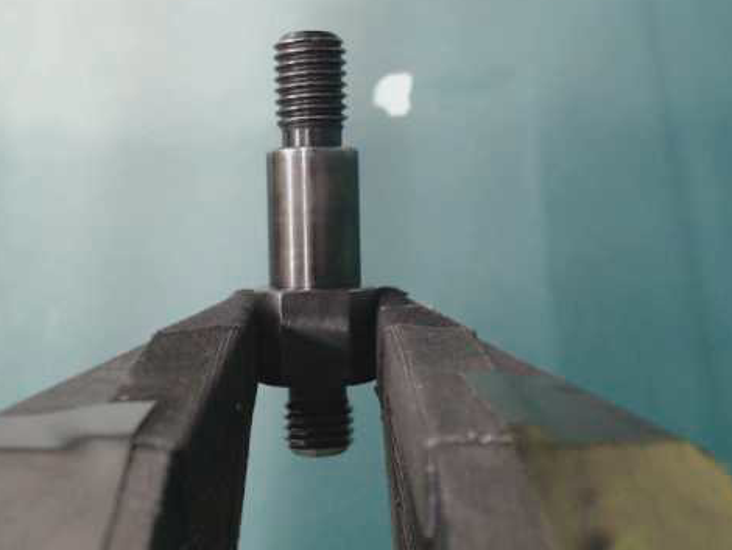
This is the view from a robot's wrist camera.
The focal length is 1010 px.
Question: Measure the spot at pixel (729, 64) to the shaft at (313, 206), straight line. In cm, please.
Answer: 16.9 centimeters

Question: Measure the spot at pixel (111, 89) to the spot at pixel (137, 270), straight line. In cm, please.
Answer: 6.0 centimeters

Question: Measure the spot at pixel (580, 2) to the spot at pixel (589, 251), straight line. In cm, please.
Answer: 7.5 centimeters

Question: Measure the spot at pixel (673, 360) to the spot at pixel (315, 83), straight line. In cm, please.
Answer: 14.6 centimeters

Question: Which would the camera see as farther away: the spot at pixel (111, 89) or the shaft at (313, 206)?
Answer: the spot at pixel (111, 89)

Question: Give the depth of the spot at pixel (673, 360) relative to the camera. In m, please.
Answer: 0.266 meters

